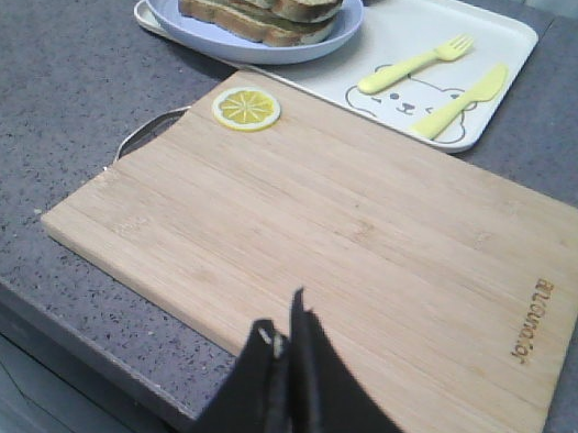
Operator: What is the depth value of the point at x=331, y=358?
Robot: It's about 9.3 centimeters away.
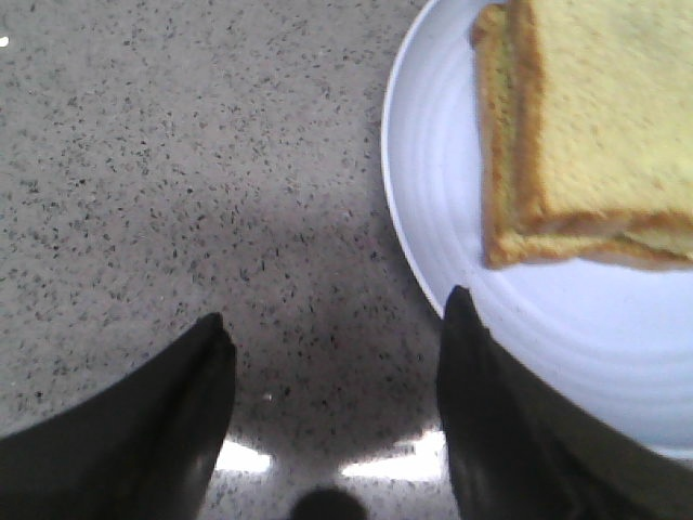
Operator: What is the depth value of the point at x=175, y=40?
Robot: It's about 25.6 centimeters away.
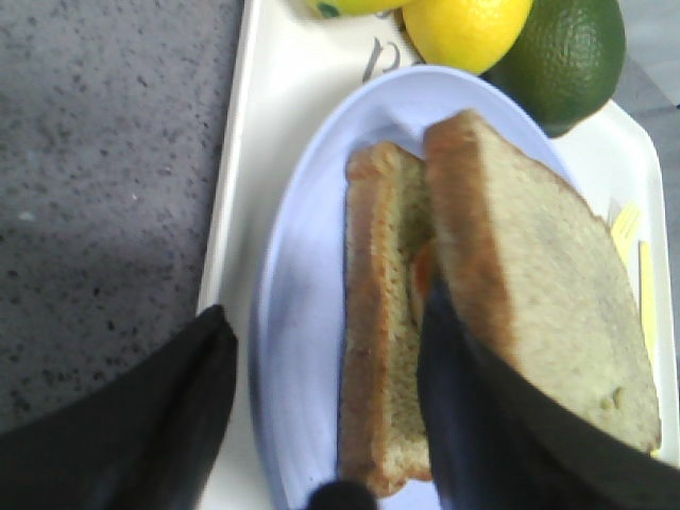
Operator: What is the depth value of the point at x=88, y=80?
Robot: It's about 14.9 centimeters away.
